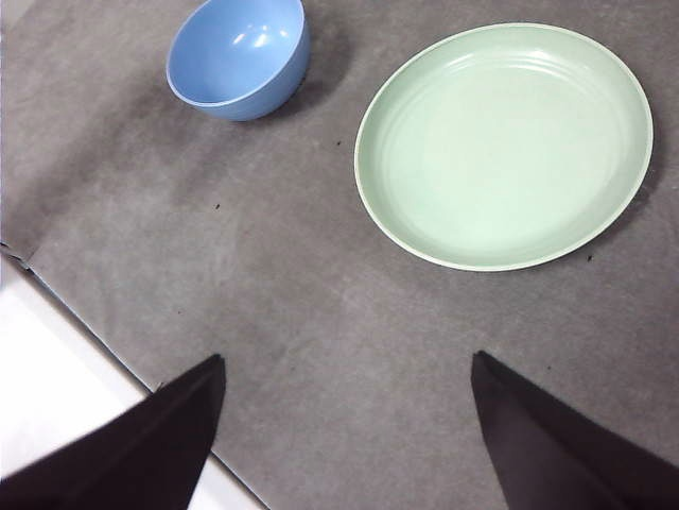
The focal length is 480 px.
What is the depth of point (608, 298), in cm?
30.3
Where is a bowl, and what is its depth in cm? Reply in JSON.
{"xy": [241, 55], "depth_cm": 48.2}
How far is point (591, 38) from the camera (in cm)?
37.3
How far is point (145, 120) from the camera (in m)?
0.504
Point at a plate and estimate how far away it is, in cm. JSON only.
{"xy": [504, 143], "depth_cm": 36.1}
